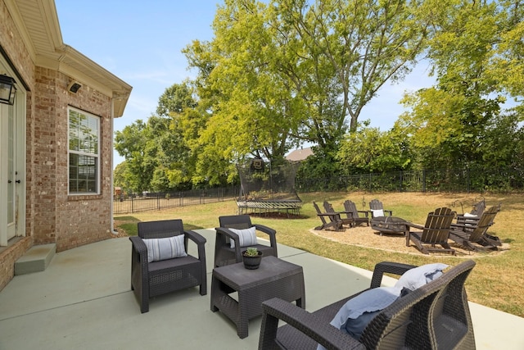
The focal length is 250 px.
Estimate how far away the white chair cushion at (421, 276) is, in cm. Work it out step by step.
Edge pixels: (397, 287), (442, 263)
Real size ≈ 29.7 cm
Size in the image = √((442 − 397)² + (287 − 263)²) = 51 px
Depth = focal length × real size ÷ size in the image = 250 × 29.7 ÷ 51 = 145.6 cm
